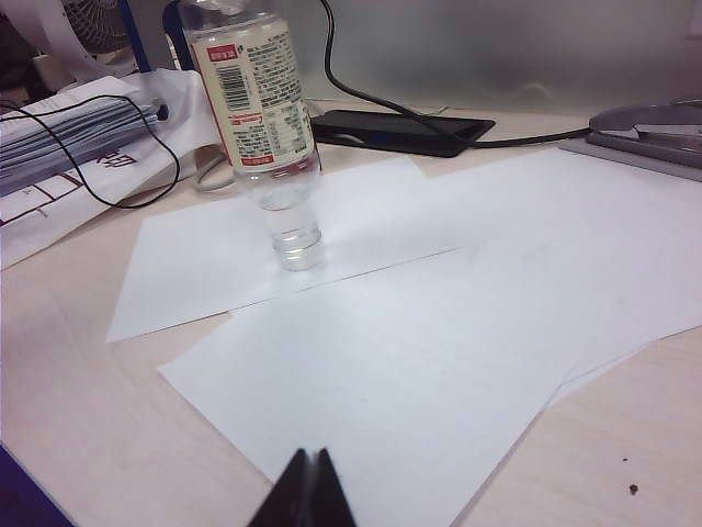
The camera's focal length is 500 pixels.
In this image, is the surface at column 120, row 291 over 80 cm away from the camera?
no
Now find how far the surface at column 380, row 381 is from the surface at column 284, row 69.
20.8 cm
Which is at a greater distance from the camera, the surface at column 284, row 69 or the surface at column 34, row 89?
the surface at column 34, row 89
Compute the depth of the surface at column 197, row 242 in camera coordinates.
47.6 cm
how far away is the surface at column 380, row 381 from the camera in this shot
29.3 cm
How far is the surface at column 236, row 36 from where the picture was taken?
30.3 cm
Checking: how far is the surface at column 421, row 37 from my camera right now?
65.8 cm
Kindly provide the distance between the surface at column 120, row 291 and the surface at column 197, row 242.
8.4 cm
